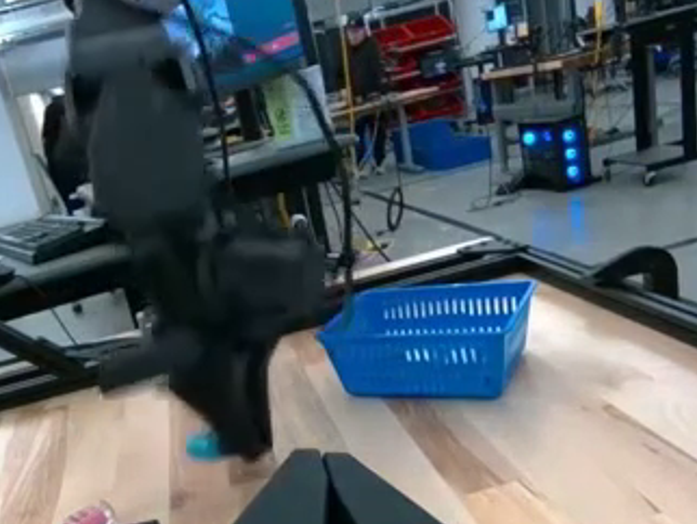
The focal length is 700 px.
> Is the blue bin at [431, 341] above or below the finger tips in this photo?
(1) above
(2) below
1
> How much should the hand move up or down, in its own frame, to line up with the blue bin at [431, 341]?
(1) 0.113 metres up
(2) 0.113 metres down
2
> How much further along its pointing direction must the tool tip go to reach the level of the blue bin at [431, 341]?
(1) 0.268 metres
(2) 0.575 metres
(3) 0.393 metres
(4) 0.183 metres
3
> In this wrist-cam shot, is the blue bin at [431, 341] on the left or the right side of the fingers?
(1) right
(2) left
1
